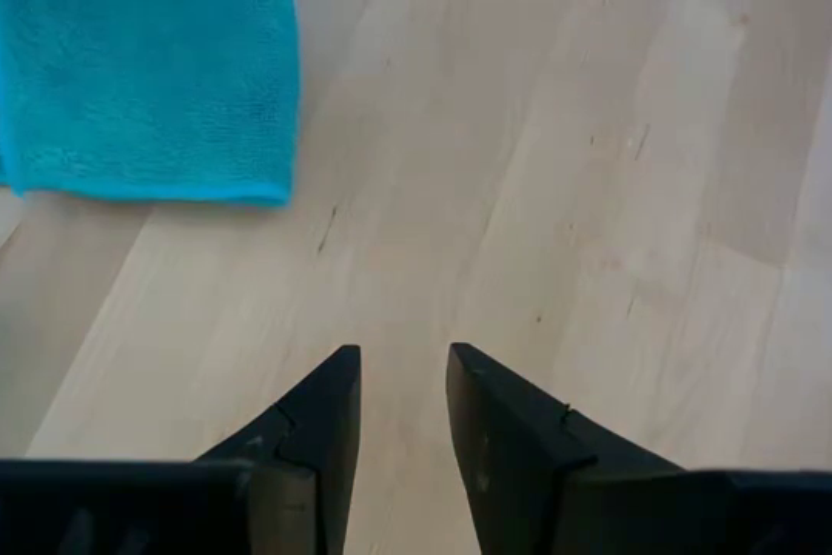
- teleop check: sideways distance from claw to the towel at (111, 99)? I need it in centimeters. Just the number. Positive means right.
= -11.7
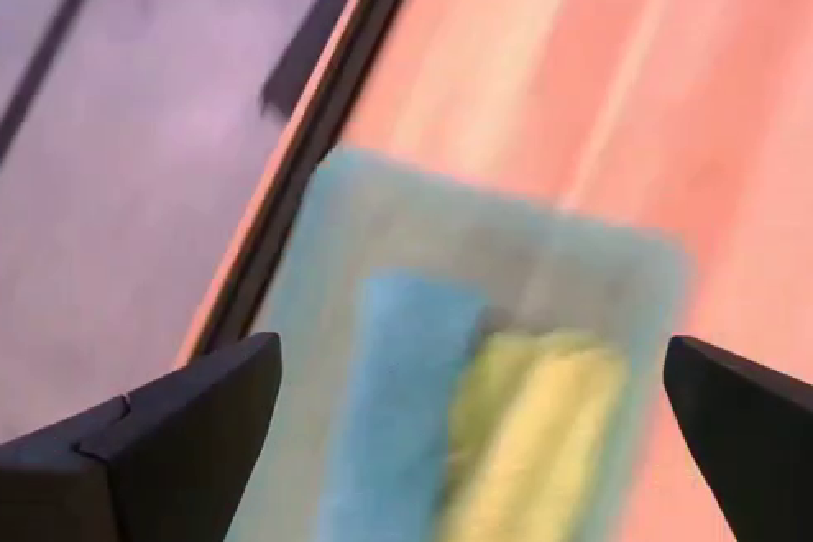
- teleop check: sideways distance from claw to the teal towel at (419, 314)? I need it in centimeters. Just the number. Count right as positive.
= -1.5
